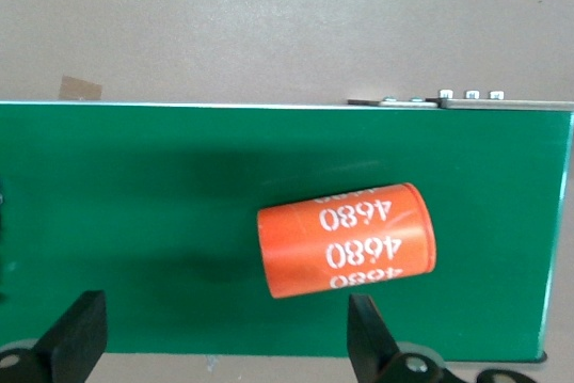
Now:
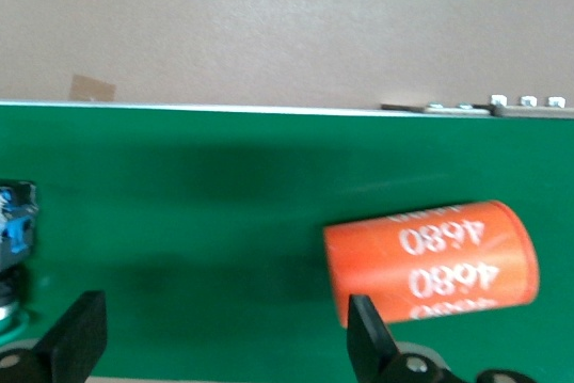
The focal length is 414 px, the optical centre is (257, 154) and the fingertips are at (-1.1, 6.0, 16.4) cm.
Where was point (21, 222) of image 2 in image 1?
out of view
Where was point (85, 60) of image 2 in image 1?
[73, 62]
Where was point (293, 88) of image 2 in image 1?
[267, 85]
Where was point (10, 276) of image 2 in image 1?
out of view
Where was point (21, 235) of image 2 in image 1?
out of view
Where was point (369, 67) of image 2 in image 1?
[336, 66]
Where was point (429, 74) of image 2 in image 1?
[391, 71]
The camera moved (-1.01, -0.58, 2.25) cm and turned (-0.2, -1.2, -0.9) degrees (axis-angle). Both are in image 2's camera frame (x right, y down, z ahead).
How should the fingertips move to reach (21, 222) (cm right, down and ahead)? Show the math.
Same point in image 1: out of view, so can't triangulate
Depth by eye ≈ 20.1 cm
Right of the camera = (x - centre x) × depth / focal length = (21 - 257) × 20.1 / 414 = -11.5 cm
Down from the camera = (y - centre y) × depth / focal length = (222 - 154) × 20.1 / 414 = 3.3 cm
From the fingertips = (right, down, depth) - fingertips = (-11.5, 3.3, 20.1) - (-1.1, 6.0, 16.4) = (-10.4, -2.7, 3.7) cm
Between the fingers? no
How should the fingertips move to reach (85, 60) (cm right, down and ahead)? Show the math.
Same point in image 1: (73, 62)
Lens distortion: small
Corrected for the turn = (73, 62) rotated by (0.2, 1.2, 0.9) degrees = (85, 59)
Parallax in y = 59 - 60 = -1 px, too small to triangulate
Depth by eye ≈ 26.8 cm
Right of the camera = (x - centre x) × depth / focal length = (85 - 257) × 26.8 / 414 = -11.1 cm
Down from the camera = (y - centre y) × depth / focal length = (60 - 154) × 26.8 / 414 = -6.1 cm
From the fingertips = (right, down, depth) - fingertips = (-11.1, -6.1, 26.8) - (-1.1, 6.0, 16.4) = (-10.0, -12.1, 10.4) cm
Between the fingers? no
